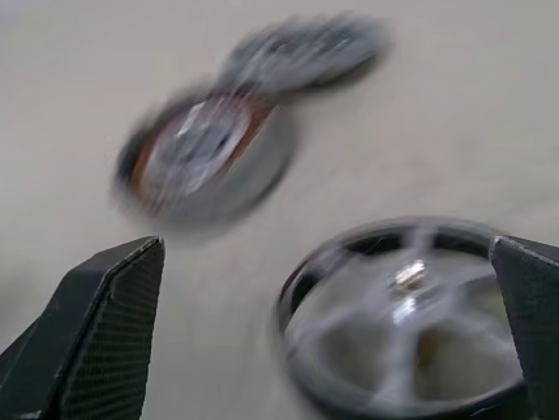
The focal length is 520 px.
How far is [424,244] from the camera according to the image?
0.15 meters

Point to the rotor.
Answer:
[408,333]

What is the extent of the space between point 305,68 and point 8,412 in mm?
234

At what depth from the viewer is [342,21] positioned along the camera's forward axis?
11.24 inches

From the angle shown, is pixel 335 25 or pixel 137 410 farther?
pixel 335 25

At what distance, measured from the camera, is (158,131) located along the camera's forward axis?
0.26 meters

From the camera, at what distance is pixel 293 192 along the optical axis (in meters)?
0.23

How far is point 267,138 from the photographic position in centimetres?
23.8

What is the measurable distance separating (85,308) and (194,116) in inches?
7.83

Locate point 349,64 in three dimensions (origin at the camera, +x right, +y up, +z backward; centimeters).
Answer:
(3.5, 7.3, -25.7)

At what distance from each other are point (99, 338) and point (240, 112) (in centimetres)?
19.3

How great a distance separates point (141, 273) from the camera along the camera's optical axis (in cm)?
8.8

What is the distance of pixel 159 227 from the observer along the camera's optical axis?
24.2 centimetres

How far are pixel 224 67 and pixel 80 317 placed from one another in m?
0.25

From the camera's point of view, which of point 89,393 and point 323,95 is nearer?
point 89,393

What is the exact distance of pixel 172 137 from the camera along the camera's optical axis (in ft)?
0.84

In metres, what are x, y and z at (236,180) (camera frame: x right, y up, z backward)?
(-0.019, 0.013, -0.227)
